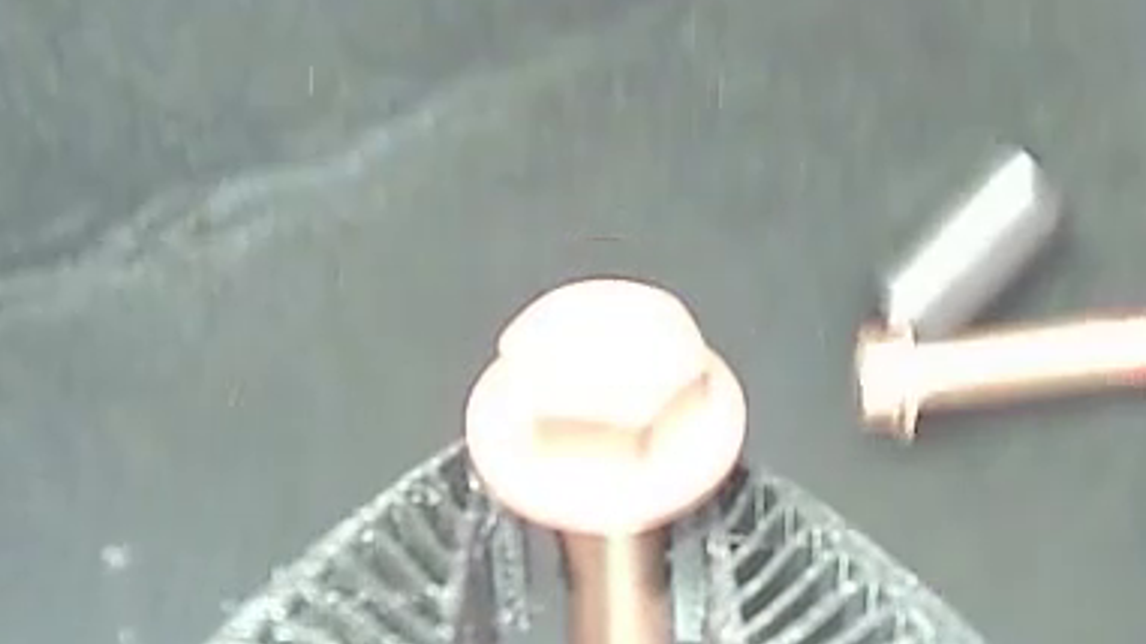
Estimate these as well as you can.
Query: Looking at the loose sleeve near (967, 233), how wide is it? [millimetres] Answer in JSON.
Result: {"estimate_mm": 19}
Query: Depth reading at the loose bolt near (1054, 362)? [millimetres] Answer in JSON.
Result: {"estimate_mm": 263}
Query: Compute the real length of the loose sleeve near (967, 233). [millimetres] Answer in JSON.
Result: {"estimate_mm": 41}
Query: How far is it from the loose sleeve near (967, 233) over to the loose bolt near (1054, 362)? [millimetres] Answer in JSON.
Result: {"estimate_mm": 30}
